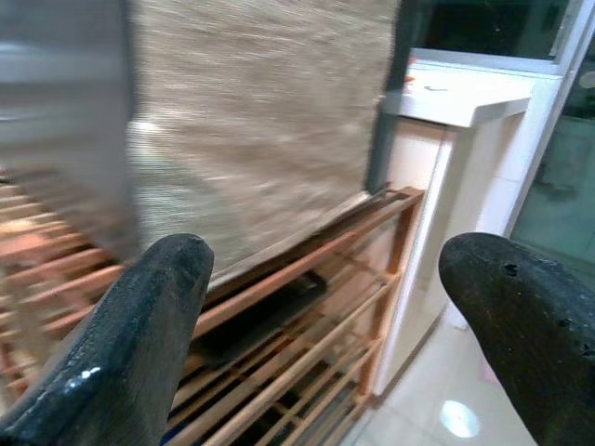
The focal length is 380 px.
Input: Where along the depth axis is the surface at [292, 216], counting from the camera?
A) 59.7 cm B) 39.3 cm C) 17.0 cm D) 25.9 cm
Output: B) 39.3 cm
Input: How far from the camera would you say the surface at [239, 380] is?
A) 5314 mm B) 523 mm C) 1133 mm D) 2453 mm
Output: B) 523 mm
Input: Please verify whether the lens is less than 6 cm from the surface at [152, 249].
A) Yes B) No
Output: B) No
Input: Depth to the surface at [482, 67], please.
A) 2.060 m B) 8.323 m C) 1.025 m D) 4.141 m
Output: C) 1.025 m
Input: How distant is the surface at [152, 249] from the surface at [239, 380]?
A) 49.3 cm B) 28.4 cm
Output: A) 49.3 cm
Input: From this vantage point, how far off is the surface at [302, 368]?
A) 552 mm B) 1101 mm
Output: A) 552 mm
